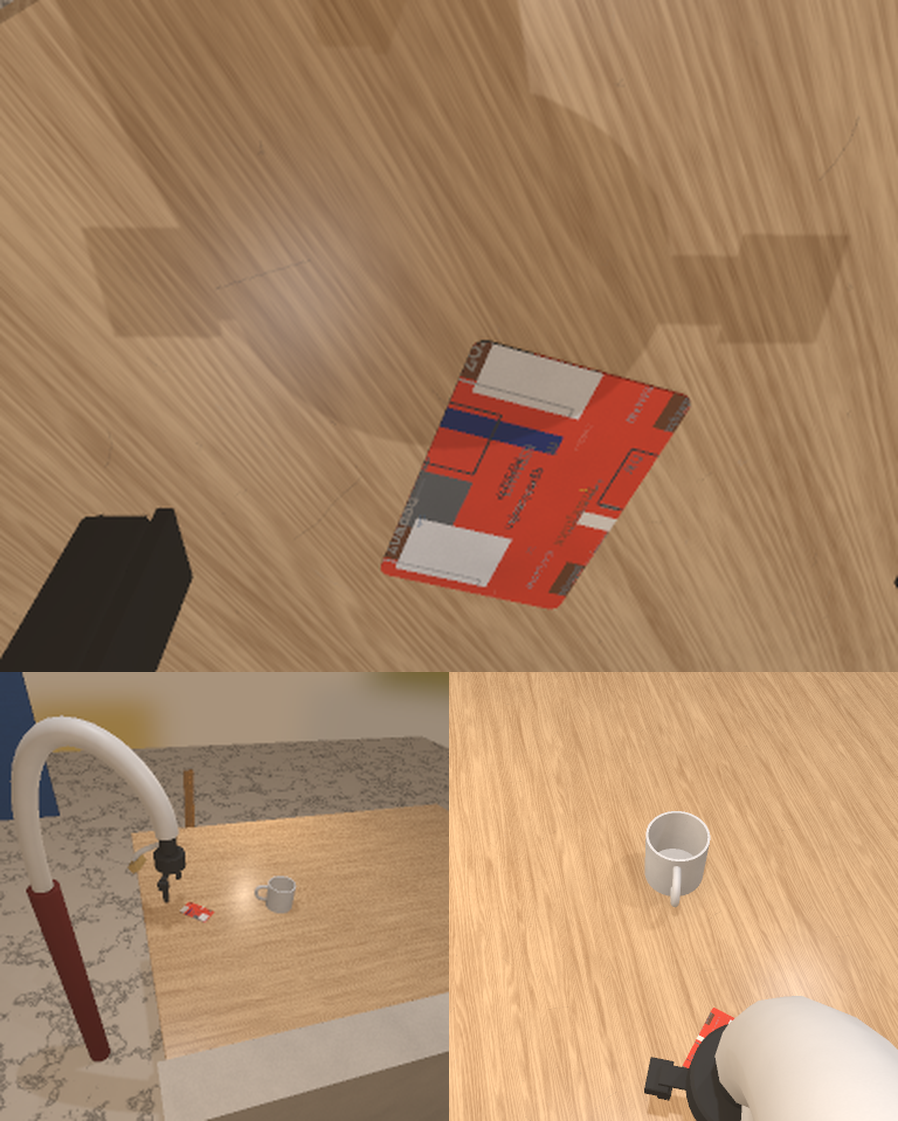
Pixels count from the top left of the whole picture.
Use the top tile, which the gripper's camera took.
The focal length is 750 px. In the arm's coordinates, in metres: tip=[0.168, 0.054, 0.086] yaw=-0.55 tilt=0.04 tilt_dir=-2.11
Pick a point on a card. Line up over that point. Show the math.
Card: pixel (529, 475)
Spot straight below the gripper: (522, 271)
Gap right in the picture ≈ 0.005 m
Gap up in the picture ≈ -0.059 m
Picture right, in the arm's axes = (cos(yaw), sin(yaw)) = (cos(-0.55), sin(-0.55)) = (0.853, -0.523)
Picture up, in the arm's axes = (-sin(yaw), cos(yaw)) = (0.523, 0.853)
Move = gap right · picture right + gap up · picture up = 0.005 · (0.853, -0.523) + (-0.059) · (0.523, 0.853) = (-0.027, -0.053) m
Target = tip + move = (0.168, 0.054) + (-0.027, -0.053) = (0.141, 0.001) m
Distance to move = √((-0.027)² + (-0.053)²) = 0.059 m
Lined up already (within 0.02 m)? 0.059 ≥ 0.02, so no
